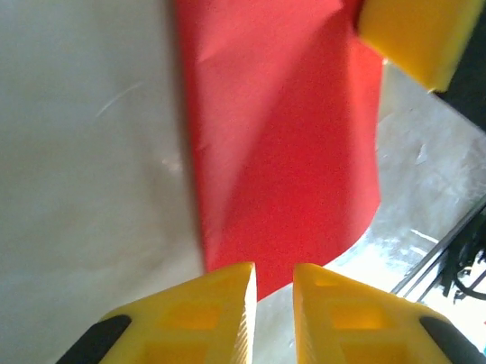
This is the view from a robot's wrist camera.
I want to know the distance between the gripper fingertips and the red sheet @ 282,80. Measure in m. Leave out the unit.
0.058
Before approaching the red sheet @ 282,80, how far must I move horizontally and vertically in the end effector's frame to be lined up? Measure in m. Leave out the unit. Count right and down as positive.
(0.002, -0.044)
